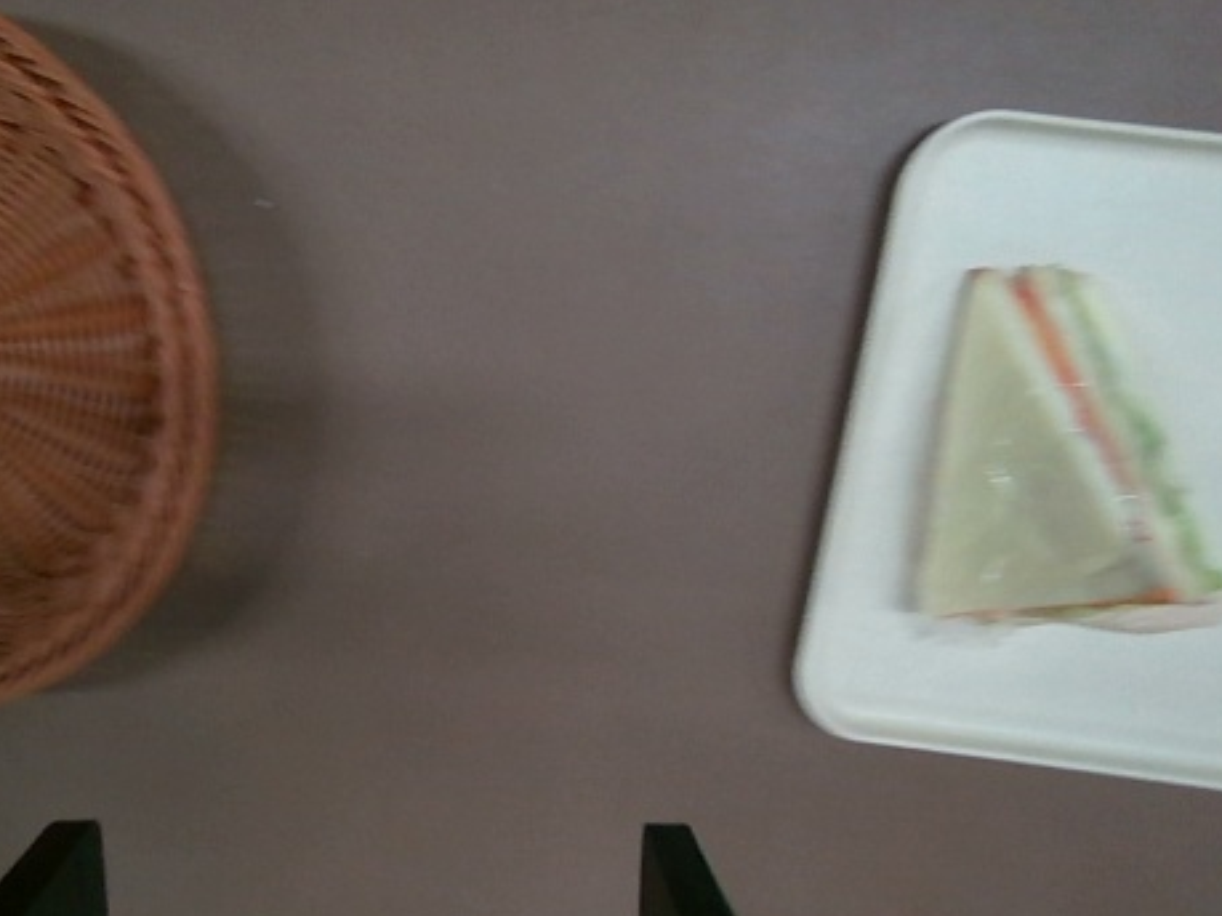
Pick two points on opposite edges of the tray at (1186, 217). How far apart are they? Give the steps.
True span ≈ 26.9 cm
Edges: (1044, 762), (1115, 124)
Span in the image = √((1115 - 1044)² + (762 - 124)²) = 642 px
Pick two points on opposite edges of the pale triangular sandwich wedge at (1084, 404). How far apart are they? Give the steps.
True span ≈ 13.6 cm
Edges: (1071, 619), (1093, 279)
Span in the image = √((1093 - 1071)² + (619 - 279)²) = 341 px
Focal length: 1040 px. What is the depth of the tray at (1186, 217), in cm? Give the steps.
Distance from the camera = focal length × true span / span in the image = 1040 × 26.9 / 642 = 43.6 cm
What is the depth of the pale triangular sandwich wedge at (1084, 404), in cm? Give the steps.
Distance from the camera = focal length × true span / span in the image = 1040 × 13.6 / 341 = 41.5 cm
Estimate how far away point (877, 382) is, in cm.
42.5
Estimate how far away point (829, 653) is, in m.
0.455
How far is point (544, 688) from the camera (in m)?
0.476
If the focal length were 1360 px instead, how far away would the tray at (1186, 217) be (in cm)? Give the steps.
Distance from the camera = focal length × true span / span in the image = 1360 × 26.9 / 642 = 57.0 cm
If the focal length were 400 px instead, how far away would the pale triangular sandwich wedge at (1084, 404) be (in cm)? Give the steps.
Distance from the camera = focal length × true span / span in the image = 400 × 13.6 / 341 = 16.0 cm
